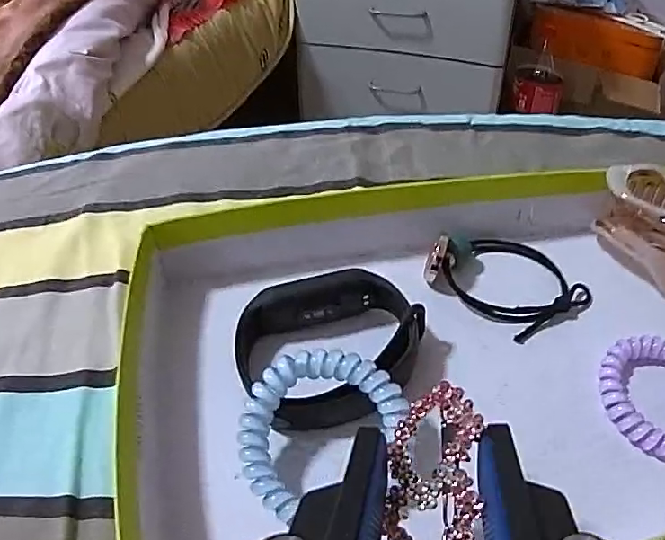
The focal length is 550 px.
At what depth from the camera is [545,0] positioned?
3.388ft

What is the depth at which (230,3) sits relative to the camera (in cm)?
83.1

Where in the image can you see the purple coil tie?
(663, 402)

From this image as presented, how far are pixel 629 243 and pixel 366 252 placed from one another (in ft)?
0.374

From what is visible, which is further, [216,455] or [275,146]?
[275,146]

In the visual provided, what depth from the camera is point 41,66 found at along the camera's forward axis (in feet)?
1.714

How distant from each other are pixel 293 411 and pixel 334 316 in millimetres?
44

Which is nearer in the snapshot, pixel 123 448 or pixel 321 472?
pixel 123 448

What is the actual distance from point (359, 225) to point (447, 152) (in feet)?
0.319

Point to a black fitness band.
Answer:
(322,330)

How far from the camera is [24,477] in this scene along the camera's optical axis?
16.7 cm

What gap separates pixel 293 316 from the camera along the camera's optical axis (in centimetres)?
19.7

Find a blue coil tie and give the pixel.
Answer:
[277, 429]

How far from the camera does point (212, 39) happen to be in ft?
2.602

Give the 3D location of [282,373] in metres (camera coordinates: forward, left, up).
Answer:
(0.162, 0.015, -0.030)

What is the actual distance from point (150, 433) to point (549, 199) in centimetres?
18.6

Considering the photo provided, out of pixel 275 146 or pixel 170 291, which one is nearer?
pixel 170 291

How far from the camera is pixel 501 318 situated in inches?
7.96

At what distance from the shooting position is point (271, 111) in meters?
1.101

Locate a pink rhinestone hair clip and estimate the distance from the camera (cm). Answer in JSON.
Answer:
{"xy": [438, 491], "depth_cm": 11.6}

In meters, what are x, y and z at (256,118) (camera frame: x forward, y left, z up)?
(1.089, 0.160, 0.306)

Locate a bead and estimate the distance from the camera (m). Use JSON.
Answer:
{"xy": [501, 276], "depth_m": 0.222}
